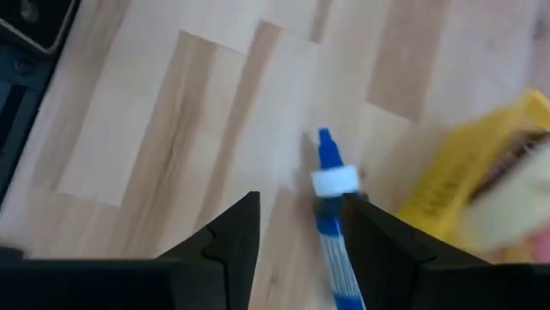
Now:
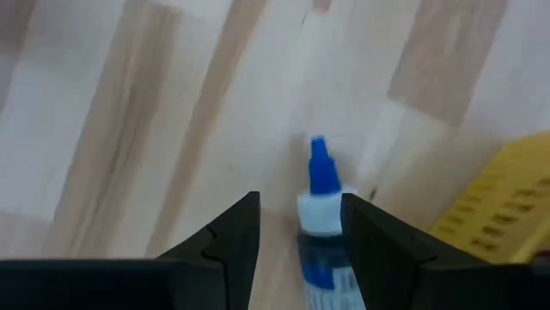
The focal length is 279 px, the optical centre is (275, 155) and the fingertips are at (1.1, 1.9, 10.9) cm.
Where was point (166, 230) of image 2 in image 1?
[209, 212]
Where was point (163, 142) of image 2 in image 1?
[207, 140]
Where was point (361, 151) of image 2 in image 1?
[352, 140]
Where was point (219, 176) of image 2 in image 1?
[250, 164]
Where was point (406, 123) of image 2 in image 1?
[382, 120]
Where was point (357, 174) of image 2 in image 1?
[350, 158]
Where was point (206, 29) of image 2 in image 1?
[236, 56]
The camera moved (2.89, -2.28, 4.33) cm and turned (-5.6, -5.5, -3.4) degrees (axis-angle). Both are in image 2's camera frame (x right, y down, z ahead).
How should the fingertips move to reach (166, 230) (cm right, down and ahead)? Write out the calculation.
In image 1: (209, 212)
Lens distortion: small
With the camera's turn undone = (209, 212) rotated by (5.6, 5.5, 3.4) degrees = (235, 180)
Parallax in x = 235 − 166 = 69 px
Pixels from centre = 235 − 275 = -40 px
Depth = (focal length × move right − pixels from centre × move ahead) / parallax = (279 × 2.89 − (-40) × 4.33) / 69 = (806.31 − (-173.2)) / 69 = 979.51 / 69 = 14.2 cm
Right of the camera = (x − centre x) × depth / focal length = (166 − 275) × 14.2 / 279 = -5.5 cm
Down from the camera = (y − centre y) × depth / focal length = (230 − 155) × 14.2 / 279 = 3.8 cm
From the fingertips = (right, down, depth) − fingertips = (-5.5, 3.8, 14.2) − (1.1, 1.9, 10.9) = (-6.6, 1.9, 3.3) cm
Would closing now pinch that exact spot? no
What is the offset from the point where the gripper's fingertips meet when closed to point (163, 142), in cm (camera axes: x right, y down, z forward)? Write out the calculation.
In image 1: (207, 140)
Lens distortion: small
With the camera's turn undone = (207, 140) rotated by (5.6, 5.5, 3.4) degrees = (236, 110)
Parallax in x = 236 − 163 = 73 px
Pixels from centre = 236 − 275 = -39 px
Depth = (focal length × move right − pixels from centre × move ahead) / parallax = (279 × 2.89 − (-39) × 4.33) / 73 = (806.31 − (-168.87)) / 73 = 975.18 / 73 = 13.4 cm
Right of the camera = (x − centre x) × depth / focal length = (163 − 275) × 13.4 / 279 = -5.4 cm
Down from the camera = (y − centre y) × depth / focal length = (142 − 155) × 13.4 / 279 = -0.6 cm
From the fingertips = (right, down, depth) − fingertips = (-5.4, -0.6, 13.4) − (1.1, 1.9, 10.9) = (-6.5, -2.5, 2.5) cm
Would closing now pinch that exact spot? no
